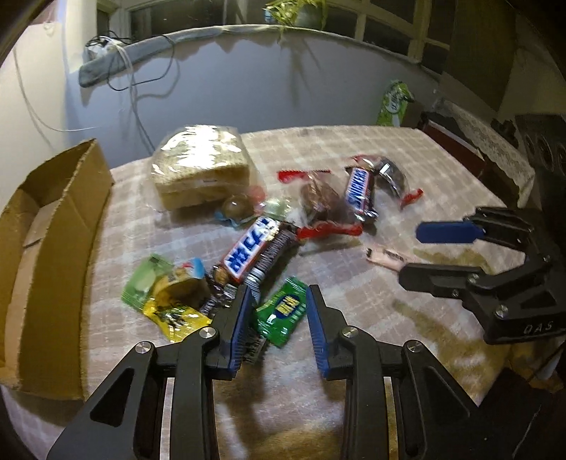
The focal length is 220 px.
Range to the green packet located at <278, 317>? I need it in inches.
The camera is 4.9 inches from the green packet located at <278, 317>.
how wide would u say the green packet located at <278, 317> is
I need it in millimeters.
I'd estimate 22 millimeters.
